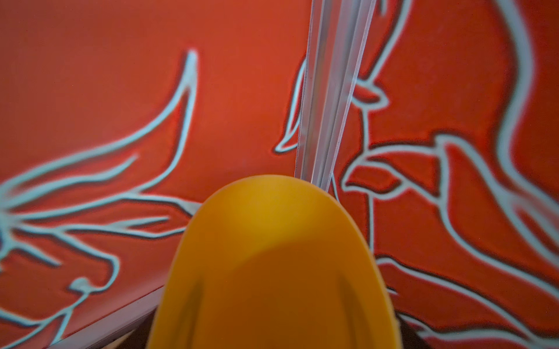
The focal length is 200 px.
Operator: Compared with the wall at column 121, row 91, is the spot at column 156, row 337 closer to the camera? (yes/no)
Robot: Yes
